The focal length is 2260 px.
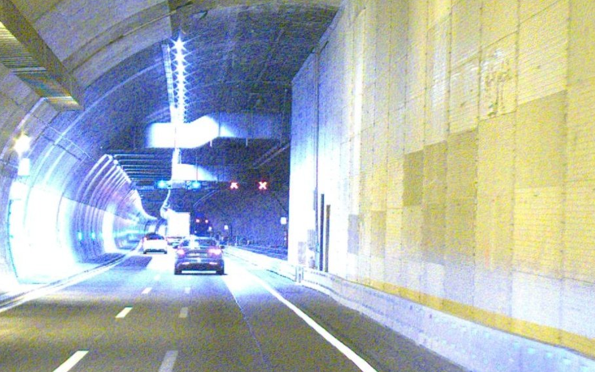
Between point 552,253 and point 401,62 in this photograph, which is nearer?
point 552,253

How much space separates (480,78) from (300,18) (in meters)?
35.1

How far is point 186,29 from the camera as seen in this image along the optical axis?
62131mm

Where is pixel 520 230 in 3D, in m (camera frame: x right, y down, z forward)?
(2.88, 0.58, 29.19)

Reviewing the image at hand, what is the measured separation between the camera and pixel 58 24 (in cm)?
4521

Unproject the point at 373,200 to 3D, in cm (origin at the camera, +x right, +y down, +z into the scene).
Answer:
(197, 38, 5837)

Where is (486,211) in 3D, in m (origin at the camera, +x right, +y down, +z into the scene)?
(2.78, 0.37, 33.27)

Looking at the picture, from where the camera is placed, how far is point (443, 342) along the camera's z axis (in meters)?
30.3

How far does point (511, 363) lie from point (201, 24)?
40139 millimetres

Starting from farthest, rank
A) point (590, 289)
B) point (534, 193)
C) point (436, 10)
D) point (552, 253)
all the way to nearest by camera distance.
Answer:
point (436, 10), point (534, 193), point (552, 253), point (590, 289)

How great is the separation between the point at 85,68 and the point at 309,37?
2138 centimetres

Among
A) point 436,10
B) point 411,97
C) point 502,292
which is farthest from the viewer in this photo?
point 411,97

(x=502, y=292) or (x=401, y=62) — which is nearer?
(x=502, y=292)

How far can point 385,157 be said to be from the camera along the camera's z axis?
180 feet

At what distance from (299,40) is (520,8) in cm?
4838

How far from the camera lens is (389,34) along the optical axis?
55074mm

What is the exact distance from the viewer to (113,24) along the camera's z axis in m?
51.6

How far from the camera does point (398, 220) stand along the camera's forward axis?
50004mm

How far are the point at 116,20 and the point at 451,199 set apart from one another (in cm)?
1517

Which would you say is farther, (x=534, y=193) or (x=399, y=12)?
(x=399, y=12)

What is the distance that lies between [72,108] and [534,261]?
35763 mm

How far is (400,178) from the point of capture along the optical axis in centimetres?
5009

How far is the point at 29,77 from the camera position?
48.6 meters
